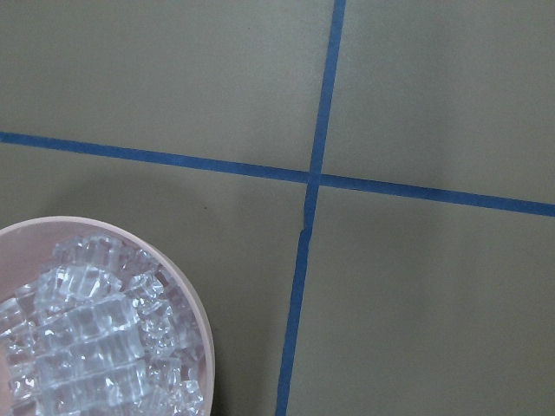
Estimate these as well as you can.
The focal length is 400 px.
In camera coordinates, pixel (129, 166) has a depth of 35.8 cm.
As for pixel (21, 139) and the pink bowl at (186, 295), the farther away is pixel (21, 139).
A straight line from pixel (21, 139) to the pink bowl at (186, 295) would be 24.6 cm long.
